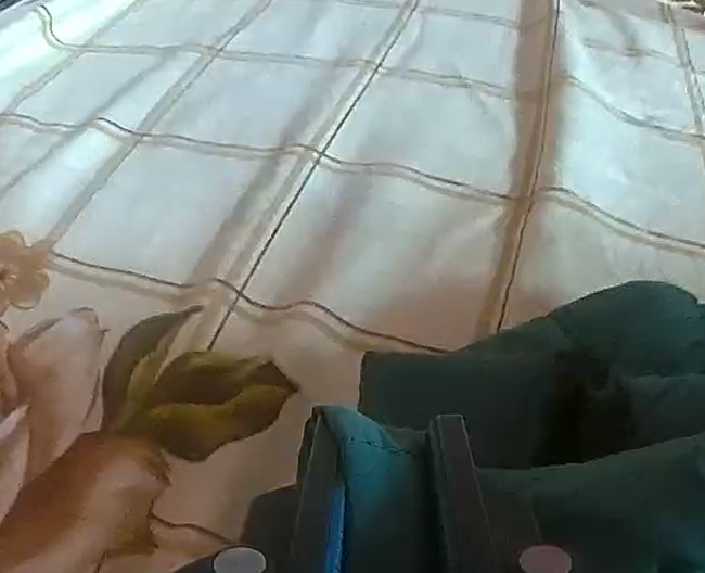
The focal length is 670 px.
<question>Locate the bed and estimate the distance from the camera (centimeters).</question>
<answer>column 350, row 136, 34.1cm</answer>
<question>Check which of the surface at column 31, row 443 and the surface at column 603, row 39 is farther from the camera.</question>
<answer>The surface at column 603, row 39.</answer>
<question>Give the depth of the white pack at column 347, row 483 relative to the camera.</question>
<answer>No white pack in view.</answer>
